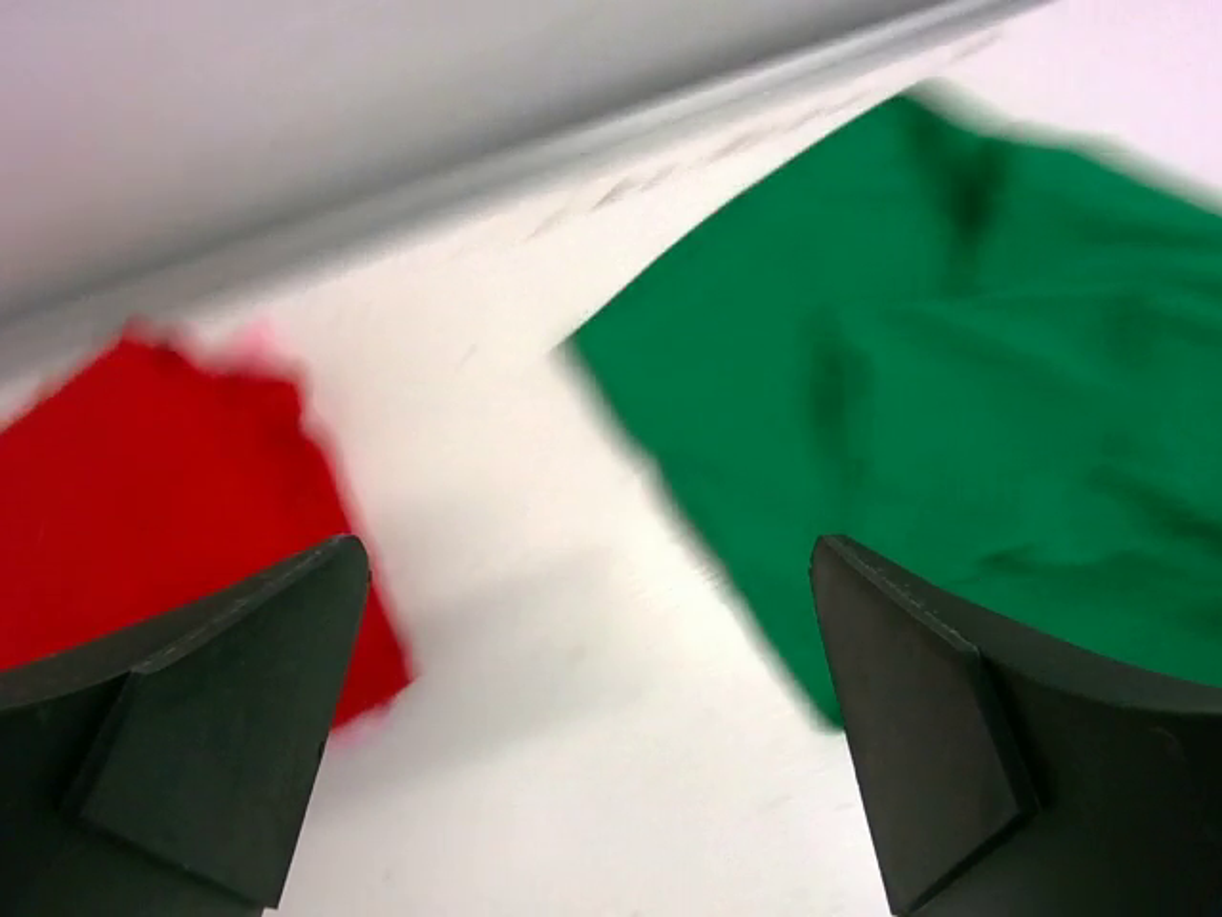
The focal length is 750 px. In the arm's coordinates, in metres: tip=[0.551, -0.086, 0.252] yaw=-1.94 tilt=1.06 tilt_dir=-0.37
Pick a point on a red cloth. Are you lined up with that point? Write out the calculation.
Red cloth: at (167, 476)
Spot straight below the gripper: (602, 579)
Gap right in the picture ≈ -0.182 m
Gap up in the picture ≈ 0.041 m
Picture right, in the arm's axes = (cos(yaw), sin(yaw)) = (cos(-1.94), sin(-1.94)) = (-0.361, -0.933)
Picture up, in the arm's axes = (-sin(yaw), cos(yaw)) = (0.933, -0.361)
Move = gap right * picture right + gap up * picture up = -0.182 * (-0.361, -0.933) + 0.041 * (0.933, -0.361) = (0.104, 0.155) m
New position = tip + move = (0.551, -0.086) + (0.104, 0.155) = (0.655, 0.069) m
Distance to move = sqrt(0.104^2 + 0.155^2) = 0.187 m
Lined up (within 0.02 m)? 0.187 >= 0.02, so no
